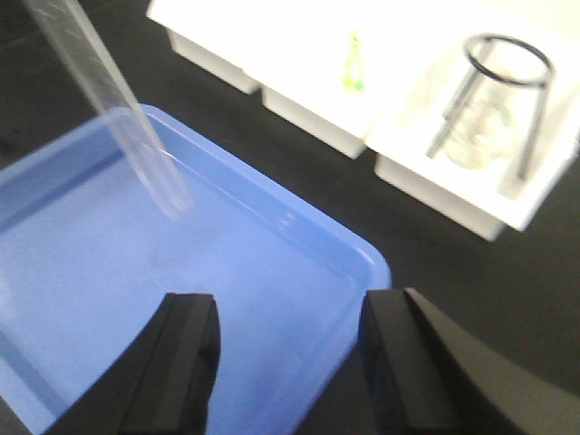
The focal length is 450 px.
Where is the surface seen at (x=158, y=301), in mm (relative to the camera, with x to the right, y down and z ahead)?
(-106, 77, 360)

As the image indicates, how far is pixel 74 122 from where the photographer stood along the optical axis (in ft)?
1.59

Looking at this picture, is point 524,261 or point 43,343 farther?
point 524,261

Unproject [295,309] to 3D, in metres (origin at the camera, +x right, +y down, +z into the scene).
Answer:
(0.005, 0.085, 0.369)

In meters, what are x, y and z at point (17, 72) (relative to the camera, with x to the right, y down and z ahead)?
(-0.320, -0.156, 0.529)

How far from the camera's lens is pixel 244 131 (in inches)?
19.72

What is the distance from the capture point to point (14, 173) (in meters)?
0.40

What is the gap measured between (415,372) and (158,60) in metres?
0.57

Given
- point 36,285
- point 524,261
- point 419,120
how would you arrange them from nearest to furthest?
point 36,285 < point 524,261 < point 419,120

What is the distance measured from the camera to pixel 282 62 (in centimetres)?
53.0

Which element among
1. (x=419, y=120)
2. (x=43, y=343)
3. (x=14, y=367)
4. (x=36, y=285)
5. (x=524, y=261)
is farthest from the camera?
(x=419, y=120)

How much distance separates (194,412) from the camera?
0.08m

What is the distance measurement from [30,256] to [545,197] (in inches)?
19.82

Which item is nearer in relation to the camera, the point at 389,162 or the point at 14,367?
the point at 14,367

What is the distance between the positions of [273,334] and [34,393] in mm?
165

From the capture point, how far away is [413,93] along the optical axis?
45.2cm

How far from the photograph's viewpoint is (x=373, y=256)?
1.235ft

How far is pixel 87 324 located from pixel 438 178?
314mm

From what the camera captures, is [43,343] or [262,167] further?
[262,167]

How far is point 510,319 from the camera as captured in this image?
1.276ft

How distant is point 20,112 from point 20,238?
0.17m

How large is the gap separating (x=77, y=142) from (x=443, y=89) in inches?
14.39

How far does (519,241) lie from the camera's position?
1.457 ft
